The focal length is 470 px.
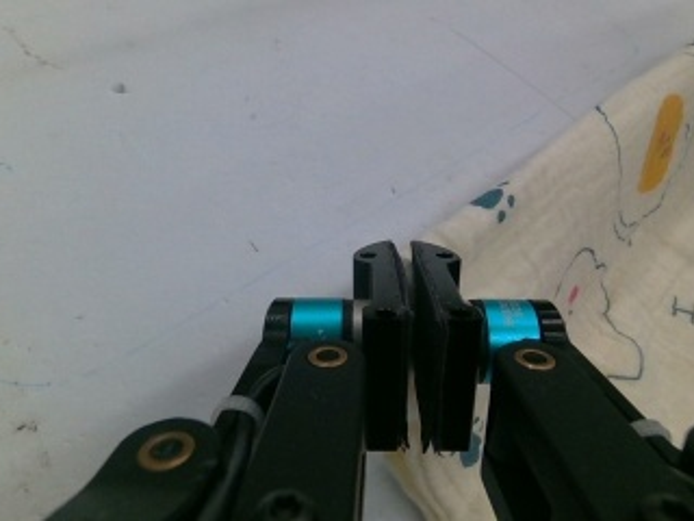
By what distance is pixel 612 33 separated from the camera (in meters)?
0.329

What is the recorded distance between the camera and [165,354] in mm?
145

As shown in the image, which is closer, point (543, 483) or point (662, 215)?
point (543, 483)

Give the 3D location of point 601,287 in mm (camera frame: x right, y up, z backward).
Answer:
(102, -11, -186)

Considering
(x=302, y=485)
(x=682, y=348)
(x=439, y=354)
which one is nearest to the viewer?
(x=302, y=485)

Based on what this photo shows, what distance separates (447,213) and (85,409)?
148mm

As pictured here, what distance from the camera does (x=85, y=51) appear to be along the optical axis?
219mm

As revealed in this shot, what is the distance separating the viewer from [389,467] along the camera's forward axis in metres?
0.122

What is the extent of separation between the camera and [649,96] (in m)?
0.200

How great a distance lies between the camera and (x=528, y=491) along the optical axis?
2.57 inches

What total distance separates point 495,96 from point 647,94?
3.03 inches

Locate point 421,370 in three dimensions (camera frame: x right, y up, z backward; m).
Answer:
(0.015, -0.021, -0.091)

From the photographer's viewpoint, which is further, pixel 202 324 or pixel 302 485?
pixel 202 324

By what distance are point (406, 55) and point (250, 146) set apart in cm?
11.8

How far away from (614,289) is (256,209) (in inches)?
5.79

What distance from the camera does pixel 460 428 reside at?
0.268 feet

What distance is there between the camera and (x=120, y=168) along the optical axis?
7.21 inches

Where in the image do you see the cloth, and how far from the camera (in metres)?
(656, 239), 0.208 metres
